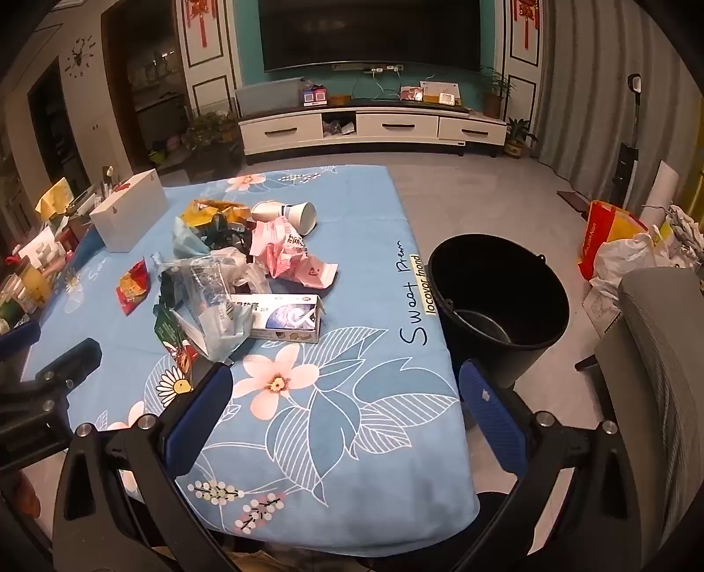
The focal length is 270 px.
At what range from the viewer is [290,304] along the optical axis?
0.288 metres

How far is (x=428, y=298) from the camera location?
1.066 feet

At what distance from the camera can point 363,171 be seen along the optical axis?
59.3 centimetres

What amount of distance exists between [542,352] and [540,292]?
13.4 centimetres

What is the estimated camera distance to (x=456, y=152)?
1806 millimetres

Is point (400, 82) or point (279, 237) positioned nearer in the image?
point (279, 237)

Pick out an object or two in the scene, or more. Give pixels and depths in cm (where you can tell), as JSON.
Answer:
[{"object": "paper cup", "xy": [292, 214]}, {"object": "black bucket", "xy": [497, 290], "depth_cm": 44.6}]

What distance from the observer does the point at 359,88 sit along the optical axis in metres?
1.661

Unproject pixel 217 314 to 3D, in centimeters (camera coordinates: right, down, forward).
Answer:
(-13.8, 2.9, 26.0)

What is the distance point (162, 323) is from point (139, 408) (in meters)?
0.118

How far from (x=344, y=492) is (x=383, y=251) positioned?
1.021ft

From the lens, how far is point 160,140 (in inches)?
95.10

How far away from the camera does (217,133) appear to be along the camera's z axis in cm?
167.9

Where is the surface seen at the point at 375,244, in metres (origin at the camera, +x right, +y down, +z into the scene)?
(0.041, -0.062, 0.402)

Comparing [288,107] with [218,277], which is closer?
[218,277]

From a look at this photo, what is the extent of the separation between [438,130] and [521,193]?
0.746m

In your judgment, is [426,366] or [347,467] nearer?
[347,467]

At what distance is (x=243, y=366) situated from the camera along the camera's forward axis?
272 mm
